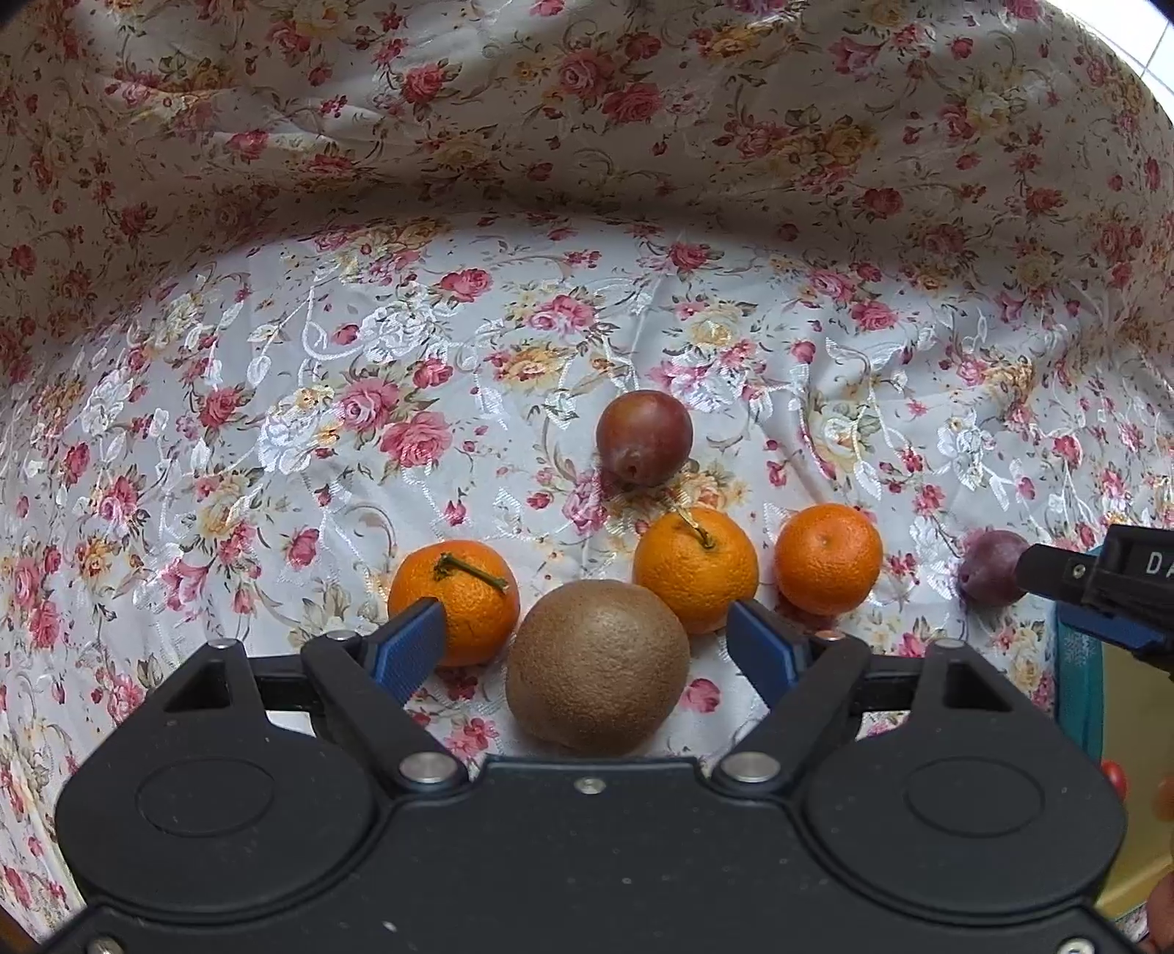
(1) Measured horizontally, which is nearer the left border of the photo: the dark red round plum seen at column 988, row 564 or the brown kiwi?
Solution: the brown kiwi
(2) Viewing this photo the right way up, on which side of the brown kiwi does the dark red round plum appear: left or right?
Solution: right
